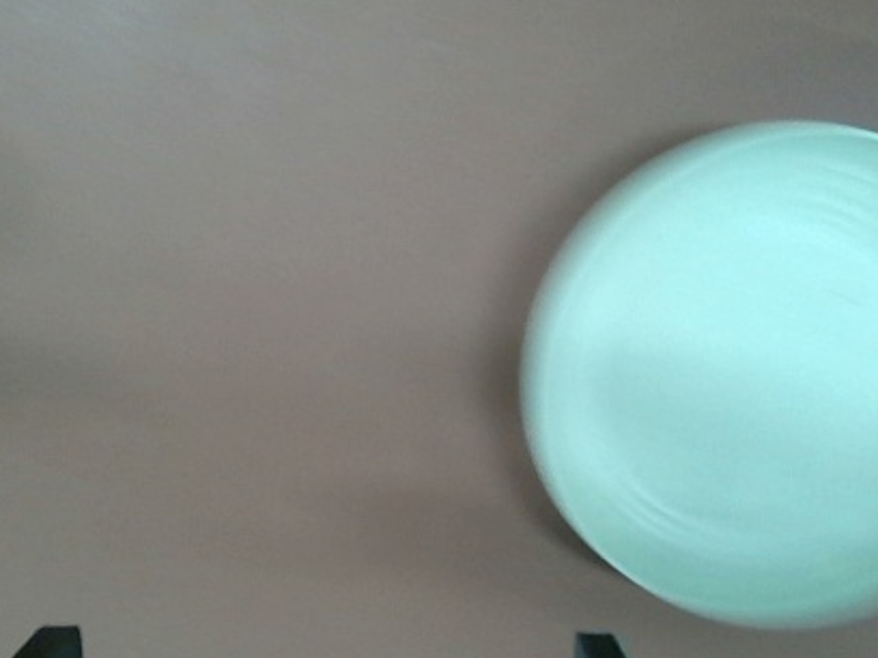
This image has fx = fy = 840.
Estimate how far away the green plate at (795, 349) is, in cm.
40.2
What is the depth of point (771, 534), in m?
0.398
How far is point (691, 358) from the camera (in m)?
0.385
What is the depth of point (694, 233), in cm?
37.2
